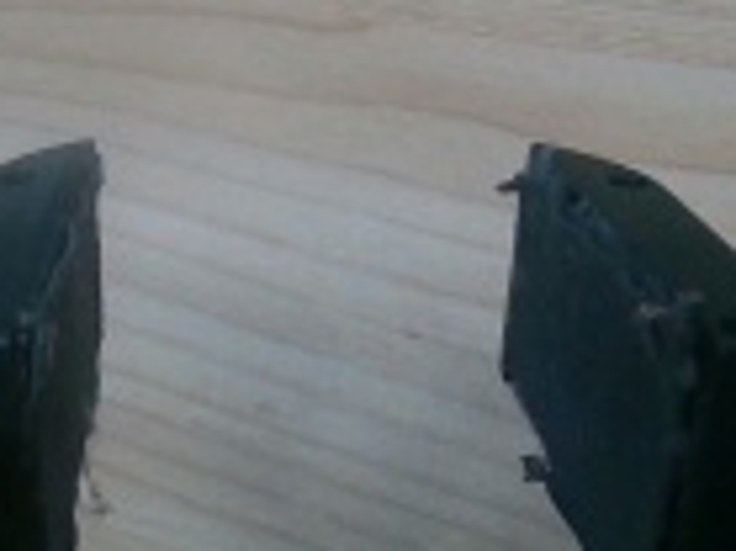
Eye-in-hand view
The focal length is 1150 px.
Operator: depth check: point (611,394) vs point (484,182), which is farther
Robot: point (484,182)
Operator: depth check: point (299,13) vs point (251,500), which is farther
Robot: point (299,13)
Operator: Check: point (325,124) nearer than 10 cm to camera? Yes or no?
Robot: no
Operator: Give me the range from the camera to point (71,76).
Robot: 18.6 cm
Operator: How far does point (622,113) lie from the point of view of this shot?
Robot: 16.7 cm
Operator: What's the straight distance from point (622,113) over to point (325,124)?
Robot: 4.2 cm
